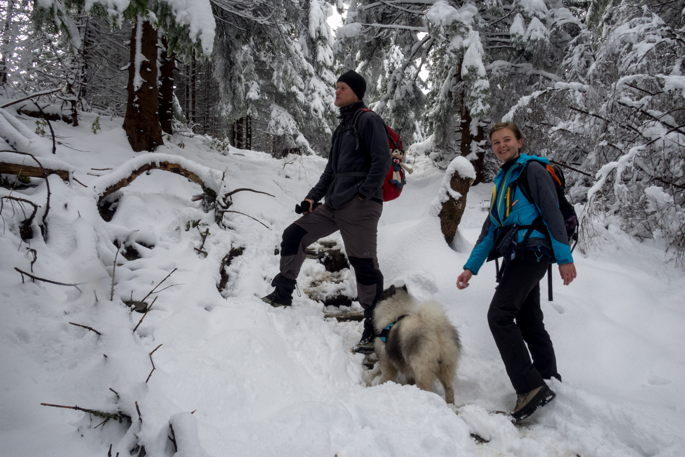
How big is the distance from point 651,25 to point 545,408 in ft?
17.5

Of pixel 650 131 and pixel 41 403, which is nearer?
pixel 41 403

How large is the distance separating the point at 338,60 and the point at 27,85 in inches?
281

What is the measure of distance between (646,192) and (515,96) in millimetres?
5861

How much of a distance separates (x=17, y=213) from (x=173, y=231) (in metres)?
1.44

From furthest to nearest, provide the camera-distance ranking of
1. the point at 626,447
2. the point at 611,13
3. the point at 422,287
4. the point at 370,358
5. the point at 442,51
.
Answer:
the point at 442,51
the point at 611,13
the point at 422,287
the point at 370,358
the point at 626,447

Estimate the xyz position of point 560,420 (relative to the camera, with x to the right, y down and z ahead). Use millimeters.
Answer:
(1437, 1267, 2144)

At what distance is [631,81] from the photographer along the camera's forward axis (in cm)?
421

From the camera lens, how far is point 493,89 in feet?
30.1

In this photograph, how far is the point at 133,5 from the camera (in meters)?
3.68

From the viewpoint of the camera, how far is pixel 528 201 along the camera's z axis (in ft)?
7.77

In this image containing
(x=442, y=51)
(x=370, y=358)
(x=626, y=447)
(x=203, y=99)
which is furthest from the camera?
(x=203, y=99)

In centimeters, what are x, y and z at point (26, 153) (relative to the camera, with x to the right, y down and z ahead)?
(-260, -62, 268)

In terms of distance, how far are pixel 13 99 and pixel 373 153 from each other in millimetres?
6043

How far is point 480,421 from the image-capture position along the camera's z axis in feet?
7.09

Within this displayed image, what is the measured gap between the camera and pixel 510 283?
237cm

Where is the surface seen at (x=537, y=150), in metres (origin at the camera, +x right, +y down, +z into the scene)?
(3.97, -1.58, 6.72)

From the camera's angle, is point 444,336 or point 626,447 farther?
point 444,336

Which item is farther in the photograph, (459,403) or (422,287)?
(422,287)

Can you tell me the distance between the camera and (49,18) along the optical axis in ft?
11.1

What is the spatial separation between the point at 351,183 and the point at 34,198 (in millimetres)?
2806

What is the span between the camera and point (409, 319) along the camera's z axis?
9.04ft

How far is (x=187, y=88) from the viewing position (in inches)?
634
